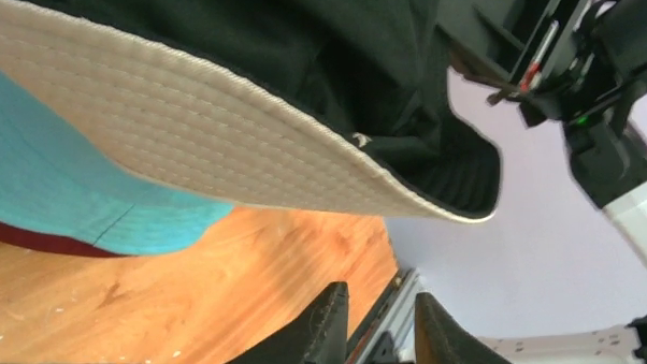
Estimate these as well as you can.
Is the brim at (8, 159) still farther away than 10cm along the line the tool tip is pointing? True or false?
False
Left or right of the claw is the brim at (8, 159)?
left
